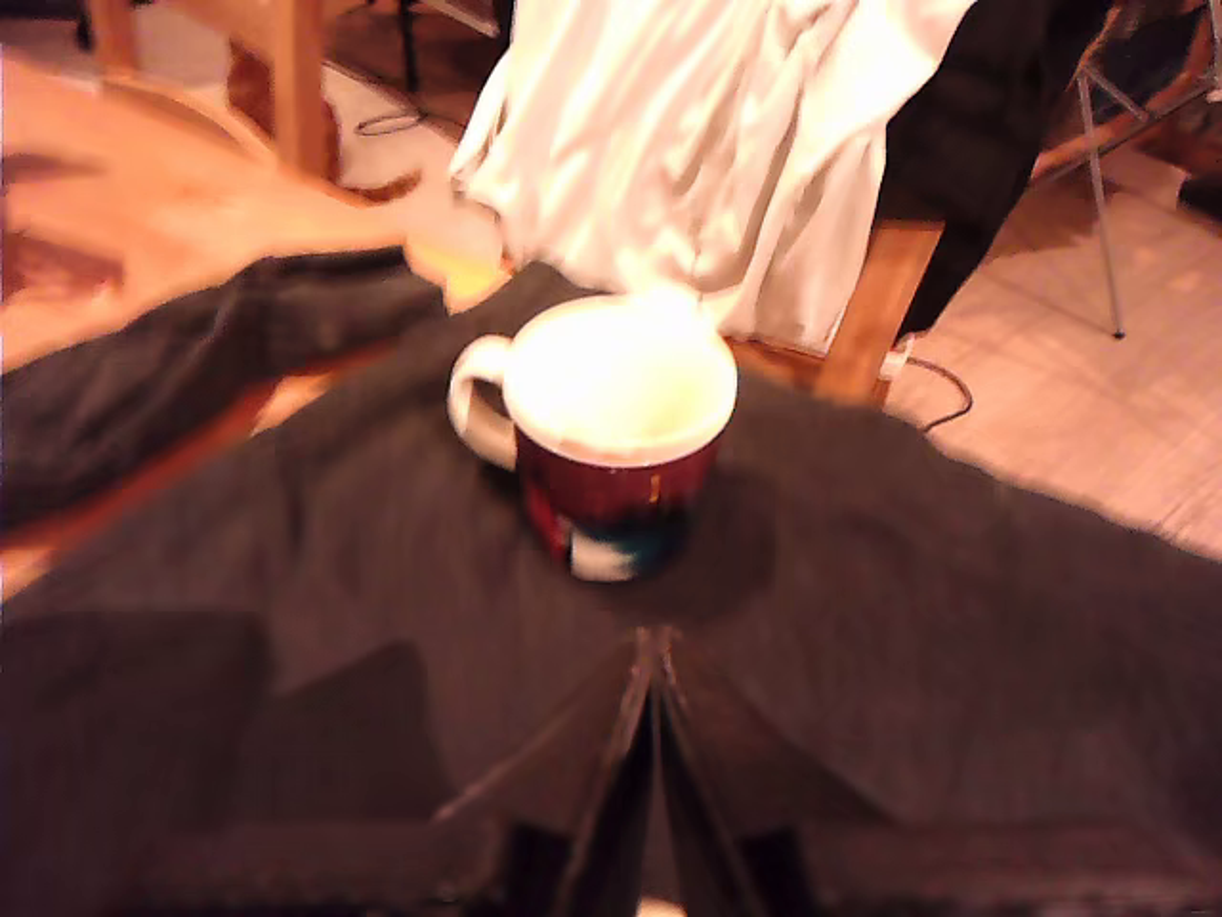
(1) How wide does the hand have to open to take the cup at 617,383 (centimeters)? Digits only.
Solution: 9.2
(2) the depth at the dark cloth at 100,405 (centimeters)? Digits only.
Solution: 35.3
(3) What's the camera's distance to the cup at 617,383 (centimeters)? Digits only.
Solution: 34.4
